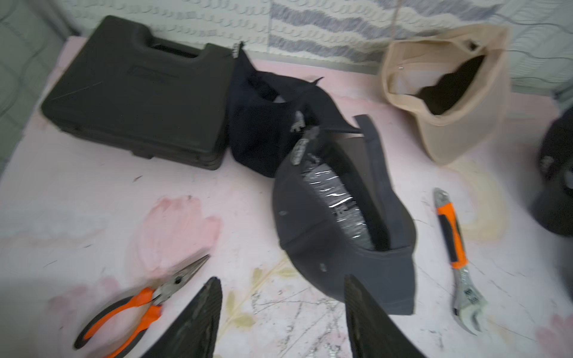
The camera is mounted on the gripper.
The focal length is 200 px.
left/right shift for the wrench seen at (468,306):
0.276 m right
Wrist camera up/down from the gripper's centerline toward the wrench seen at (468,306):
down
